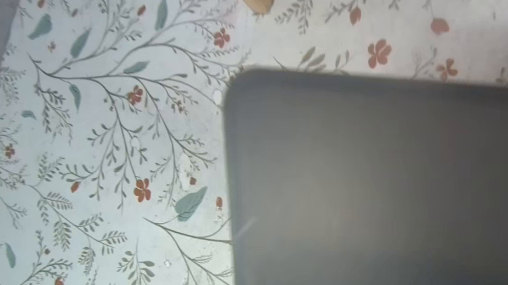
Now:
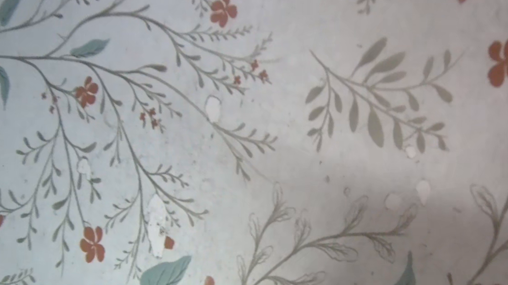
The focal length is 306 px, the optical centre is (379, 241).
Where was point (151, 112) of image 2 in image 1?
[178, 103]
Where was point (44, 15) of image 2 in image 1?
[104, 49]
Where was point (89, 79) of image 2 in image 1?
[137, 87]
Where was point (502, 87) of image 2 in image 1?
[375, 68]
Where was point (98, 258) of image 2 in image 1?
[146, 198]
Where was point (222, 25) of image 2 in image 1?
[221, 46]
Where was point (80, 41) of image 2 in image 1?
[130, 63]
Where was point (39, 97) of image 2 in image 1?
[102, 102]
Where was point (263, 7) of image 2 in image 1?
[245, 34]
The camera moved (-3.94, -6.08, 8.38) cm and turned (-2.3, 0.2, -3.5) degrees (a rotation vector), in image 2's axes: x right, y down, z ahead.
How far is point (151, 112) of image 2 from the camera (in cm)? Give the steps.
In image 1: (178, 103)
Lens distortion: small, but non-square pixels can throw off triangulation
Depth ≈ 15.0 cm
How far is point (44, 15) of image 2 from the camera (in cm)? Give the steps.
In image 1: (104, 49)
Lens distortion: small, but non-square pixels can throw off triangulation
Depth ≈ 17.5 cm
